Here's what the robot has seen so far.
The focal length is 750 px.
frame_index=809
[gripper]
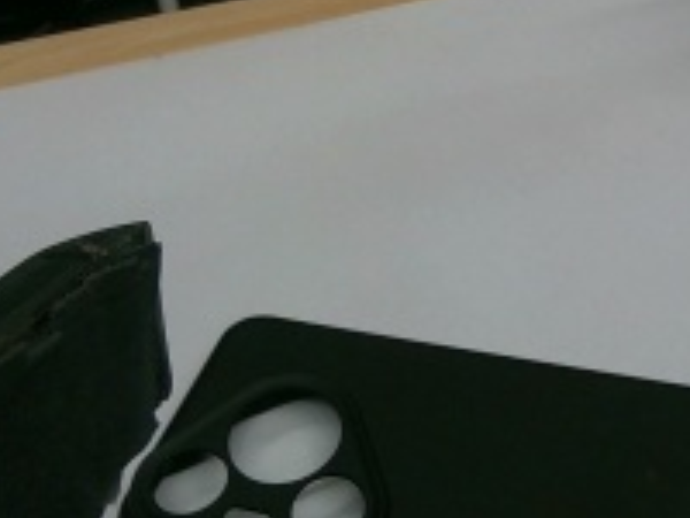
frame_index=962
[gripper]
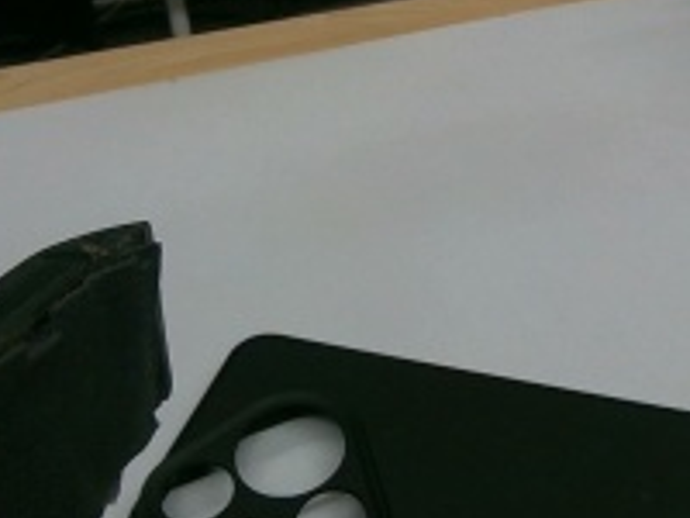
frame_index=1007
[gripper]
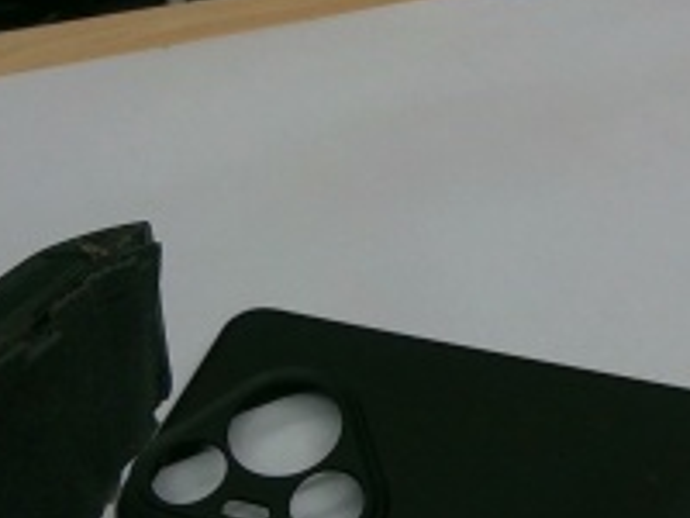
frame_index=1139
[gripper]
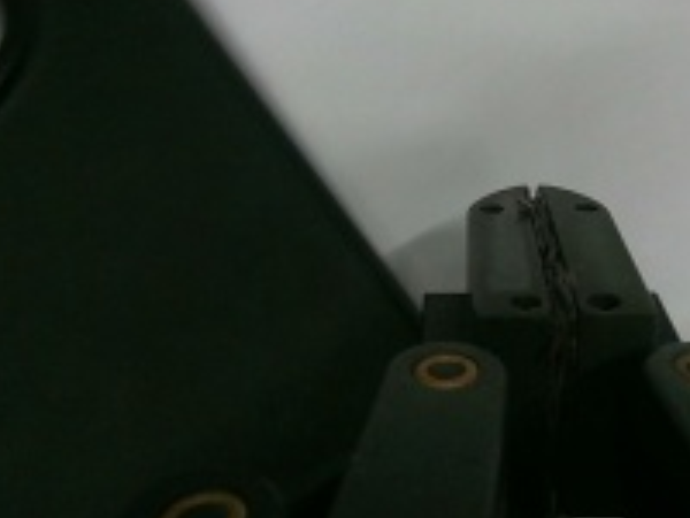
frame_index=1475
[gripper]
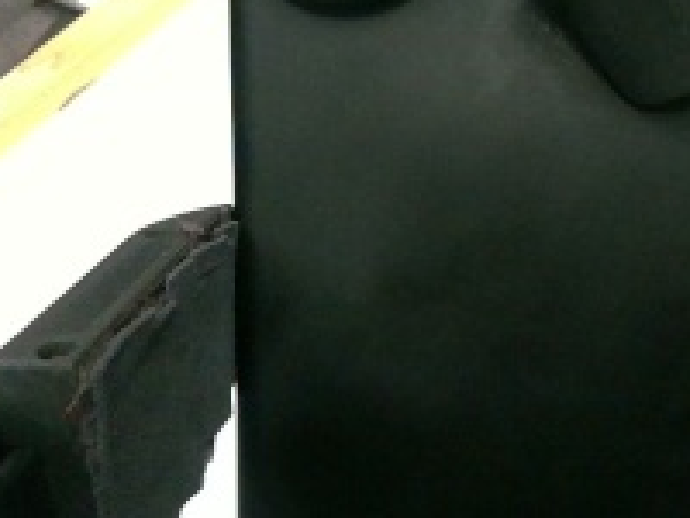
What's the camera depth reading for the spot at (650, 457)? 0.084 meters or so.
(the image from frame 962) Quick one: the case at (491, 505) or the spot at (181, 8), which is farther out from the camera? The spot at (181, 8) is further.
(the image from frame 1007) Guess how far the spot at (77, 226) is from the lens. Approximately 0.287 meters.
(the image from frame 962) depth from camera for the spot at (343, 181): About 0.323 meters.
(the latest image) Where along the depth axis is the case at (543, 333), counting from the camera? I'd say 0.084 meters.
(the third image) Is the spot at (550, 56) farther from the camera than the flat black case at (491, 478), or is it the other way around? It would be the spot at (550, 56).
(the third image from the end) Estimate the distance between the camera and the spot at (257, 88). Maybe 0.354 meters.
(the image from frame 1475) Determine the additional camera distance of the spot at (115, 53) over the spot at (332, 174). The spot at (115, 53) sits 0.375 meters further back.
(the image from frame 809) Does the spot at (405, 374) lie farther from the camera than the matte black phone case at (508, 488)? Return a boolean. True
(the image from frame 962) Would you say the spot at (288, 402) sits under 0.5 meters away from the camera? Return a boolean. True
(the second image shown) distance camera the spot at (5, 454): It's about 0.067 meters away.
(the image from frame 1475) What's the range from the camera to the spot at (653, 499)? Close to 0.085 meters.
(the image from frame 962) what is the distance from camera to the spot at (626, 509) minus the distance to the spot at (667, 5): My estimate is -0.270 meters.
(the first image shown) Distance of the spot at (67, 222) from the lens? That's 0.295 meters.
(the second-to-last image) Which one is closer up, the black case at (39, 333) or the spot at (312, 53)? It looks like the black case at (39, 333) is nearer.
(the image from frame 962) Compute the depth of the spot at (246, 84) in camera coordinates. The spot at (246, 84) sits about 0.394 meters away.
